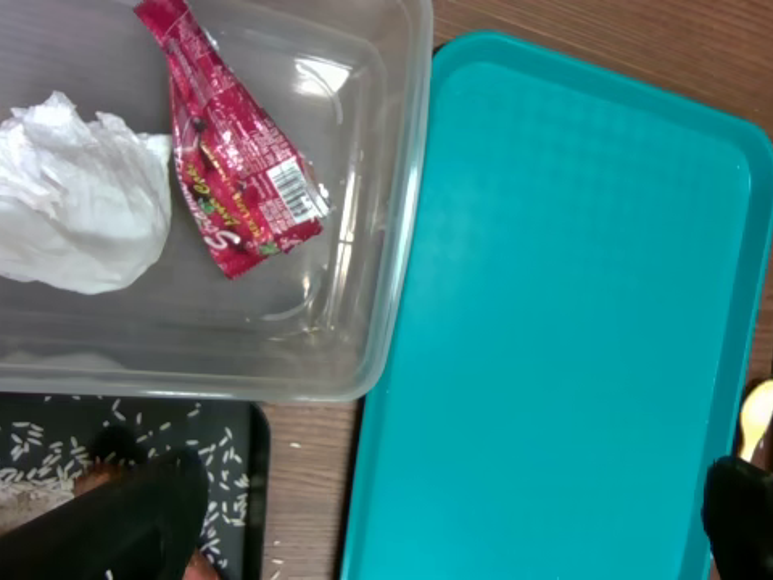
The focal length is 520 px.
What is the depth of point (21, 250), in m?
0.23
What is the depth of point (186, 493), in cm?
8.9
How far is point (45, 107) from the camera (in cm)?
23.7
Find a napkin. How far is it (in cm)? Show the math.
Location: (60, 192)
Endpoints: (23, 281), (87, 123)
Size in pixels = sqrt((87 - 23)**2 + (281 - 123)**2) = 170 px
True size ~ 7.8 cm
Depth = focal length * true size / size in pixels = 520 * 7.8 / 170 = 23.9 cm
